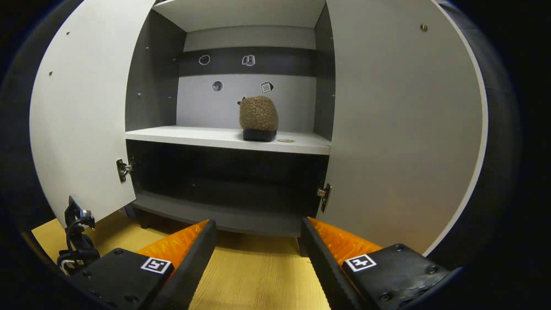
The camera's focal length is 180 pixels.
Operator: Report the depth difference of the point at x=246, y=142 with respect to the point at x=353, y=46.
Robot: About 4.6 inches.
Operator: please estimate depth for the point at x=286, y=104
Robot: Its depth is about 21.7 inches.
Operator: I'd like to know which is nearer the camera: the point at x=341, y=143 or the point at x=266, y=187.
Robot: The point at x=341, y=143 sits closer.
